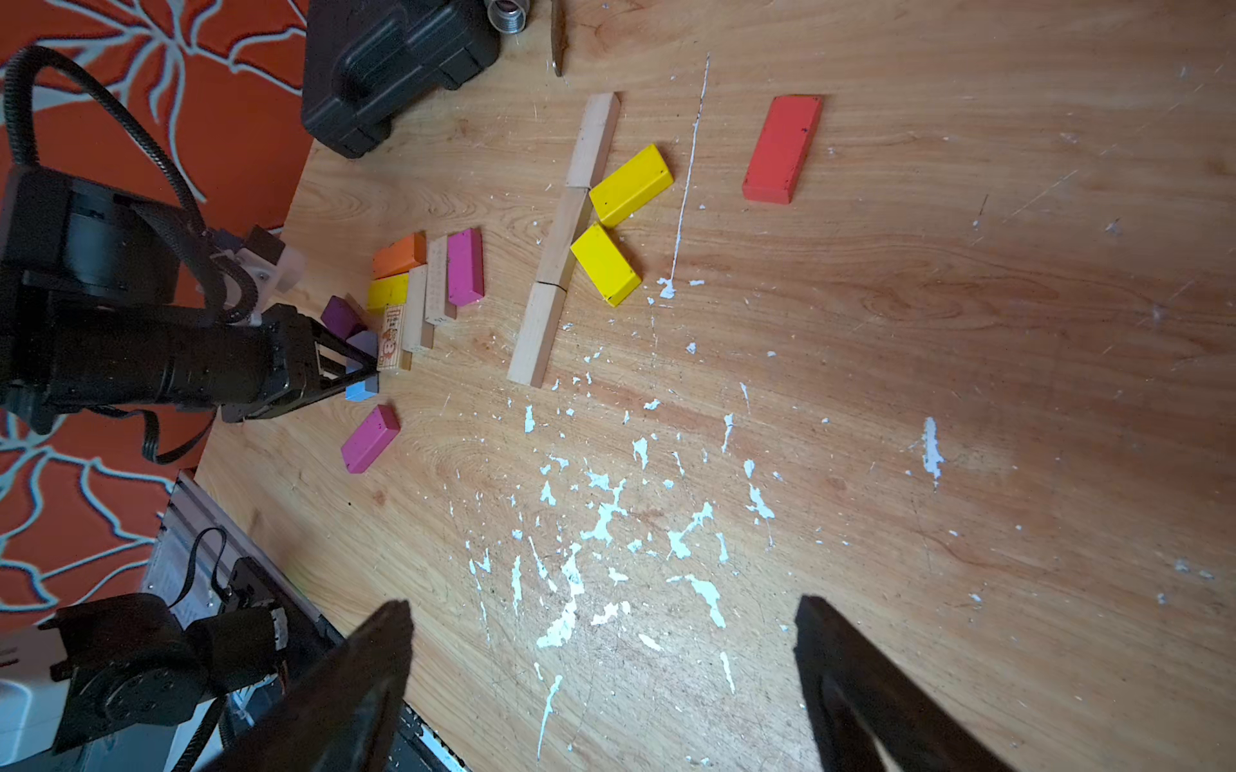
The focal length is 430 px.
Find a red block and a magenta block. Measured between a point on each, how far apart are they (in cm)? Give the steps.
Red block: pixel (792, 121), depth ≈ 27.6 cm
Magenta block: pixel (375, 432), depth ≈ 40.1 cm
Offset in the image plane ≈ 38.7 cm
Depth offset = 40.1 - 27.6 = 12.5 cm
Total distance = √(offset in the image plane² + depth offset²) = √(38.7² + 12.5²) = 40.7 cm
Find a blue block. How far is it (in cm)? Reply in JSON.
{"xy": [362, 390], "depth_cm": 42.9}
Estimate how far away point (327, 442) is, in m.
0.453
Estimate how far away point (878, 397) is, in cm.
23.9
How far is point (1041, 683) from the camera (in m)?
0.191
